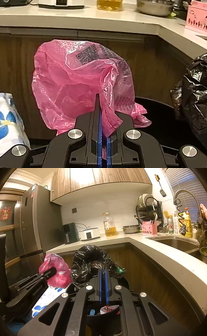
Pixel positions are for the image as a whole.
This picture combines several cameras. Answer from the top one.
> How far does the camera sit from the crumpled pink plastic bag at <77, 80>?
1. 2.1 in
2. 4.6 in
2. 4.6 in
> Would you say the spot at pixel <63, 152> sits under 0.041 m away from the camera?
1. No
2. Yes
1. No
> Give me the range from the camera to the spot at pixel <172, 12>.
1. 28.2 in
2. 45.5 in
2. 45.5 in
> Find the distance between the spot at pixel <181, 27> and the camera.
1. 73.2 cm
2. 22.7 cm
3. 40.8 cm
1. 73.2 cm
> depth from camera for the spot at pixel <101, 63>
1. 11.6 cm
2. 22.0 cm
1. 11.6 cm
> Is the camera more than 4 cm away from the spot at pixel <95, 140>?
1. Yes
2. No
1. Yes
